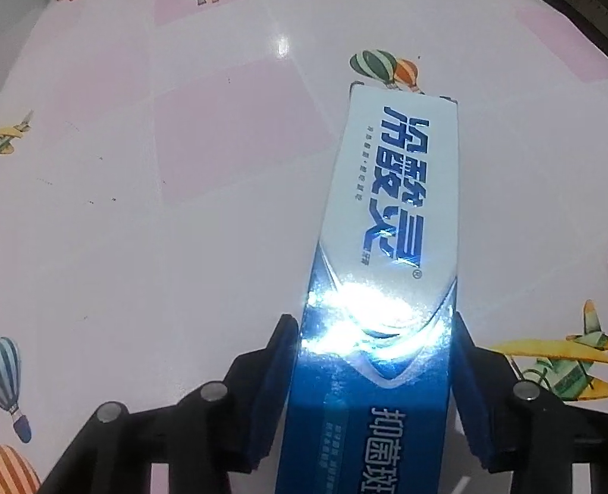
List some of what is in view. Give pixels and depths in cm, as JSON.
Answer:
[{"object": "blue-and-white toothpaste box", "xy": [382, 307], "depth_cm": 10.5}, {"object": "pink-and-white table", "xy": [132, 224], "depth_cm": 17.9}]

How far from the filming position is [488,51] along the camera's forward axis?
208 millimetres

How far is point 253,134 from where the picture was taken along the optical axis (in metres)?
0.193

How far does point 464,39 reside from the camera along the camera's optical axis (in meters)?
0.214

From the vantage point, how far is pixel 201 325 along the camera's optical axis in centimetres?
15.3

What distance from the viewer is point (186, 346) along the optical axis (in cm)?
15.0

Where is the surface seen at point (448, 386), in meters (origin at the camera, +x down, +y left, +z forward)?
(0.041, -0.040, 0.093)

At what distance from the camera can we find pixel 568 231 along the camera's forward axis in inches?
5.80

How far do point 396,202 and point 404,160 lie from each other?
18 mm

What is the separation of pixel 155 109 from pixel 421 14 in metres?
0.208

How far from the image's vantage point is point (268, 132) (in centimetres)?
19.3

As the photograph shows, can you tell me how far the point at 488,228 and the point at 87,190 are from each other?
223 millimetres

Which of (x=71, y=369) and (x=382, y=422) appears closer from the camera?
(x=382, y=422)

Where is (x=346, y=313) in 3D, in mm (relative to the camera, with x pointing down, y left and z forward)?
(19, -12, 105)

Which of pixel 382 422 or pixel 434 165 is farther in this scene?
pixel 434 165

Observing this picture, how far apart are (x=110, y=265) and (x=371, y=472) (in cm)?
15.4

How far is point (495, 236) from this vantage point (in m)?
0.152

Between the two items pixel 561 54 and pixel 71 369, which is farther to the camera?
pixel 561 54
